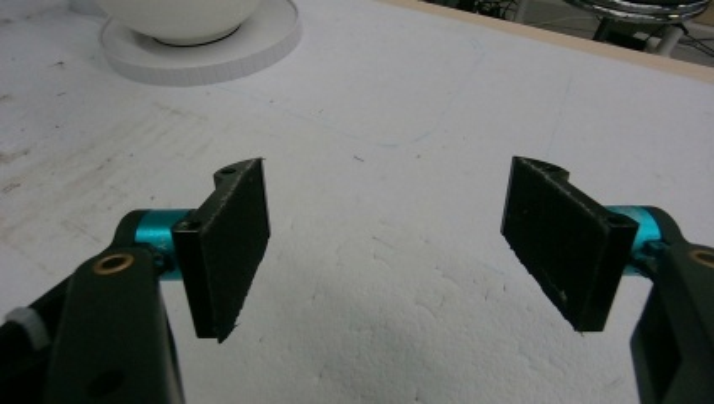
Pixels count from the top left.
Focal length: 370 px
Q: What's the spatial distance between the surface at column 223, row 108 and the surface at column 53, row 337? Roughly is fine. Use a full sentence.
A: The segment joining the surface at column 223, row 108 and the surface at column 53, row 337 has a length of 21 centimeters.
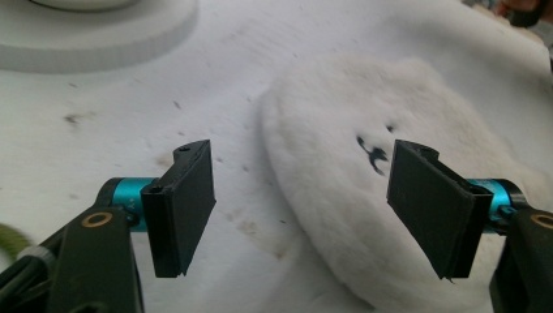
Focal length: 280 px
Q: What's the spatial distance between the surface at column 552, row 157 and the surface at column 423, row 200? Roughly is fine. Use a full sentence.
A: The segment joining the surface at column 552, row 157 and the surface at column 423, row 200 has a length of 24 centimeters.
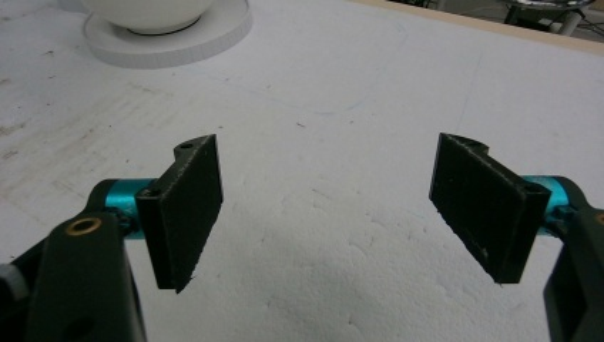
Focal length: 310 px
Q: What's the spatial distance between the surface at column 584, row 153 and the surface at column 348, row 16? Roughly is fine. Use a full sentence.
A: The segment joining the surface at column 584, row 153 and the surface at column 348, row 16 has a length of 25 centimeters.
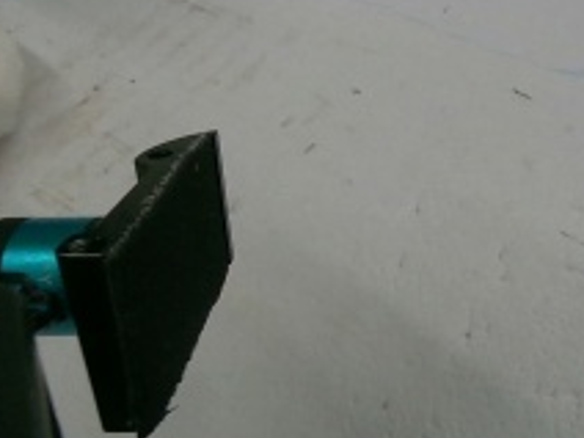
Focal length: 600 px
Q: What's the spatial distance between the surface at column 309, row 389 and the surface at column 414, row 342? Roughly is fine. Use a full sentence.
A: The segment joining the surface at column 309, row 389 and the surface at column 414, row 342 has a length of 3 centimeters.
